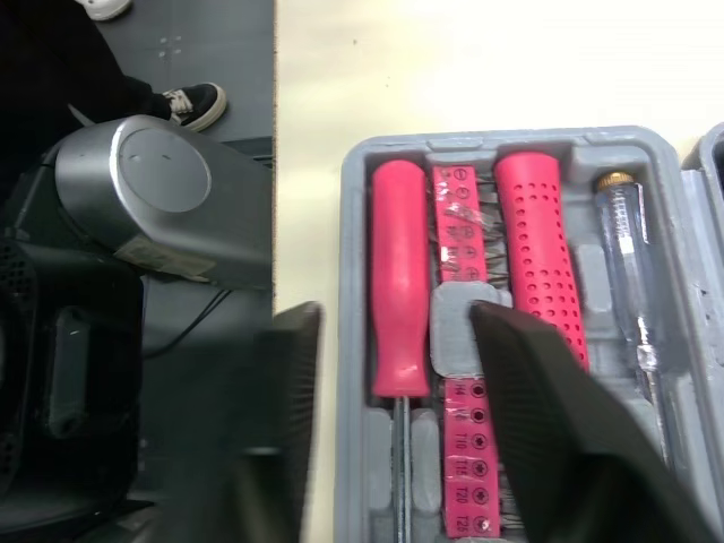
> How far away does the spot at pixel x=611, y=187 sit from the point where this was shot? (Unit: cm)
I'd estimate 16.0 centimeters.
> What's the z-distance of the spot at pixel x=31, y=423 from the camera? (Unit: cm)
17.1 centimeters.
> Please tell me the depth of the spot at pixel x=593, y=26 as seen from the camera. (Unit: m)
Close to 0.198 meters.
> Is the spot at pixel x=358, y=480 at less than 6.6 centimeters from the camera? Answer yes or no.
No
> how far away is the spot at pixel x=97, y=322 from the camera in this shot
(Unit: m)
About 0.208 meters.
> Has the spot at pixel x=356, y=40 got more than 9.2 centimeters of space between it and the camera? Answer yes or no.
Yes
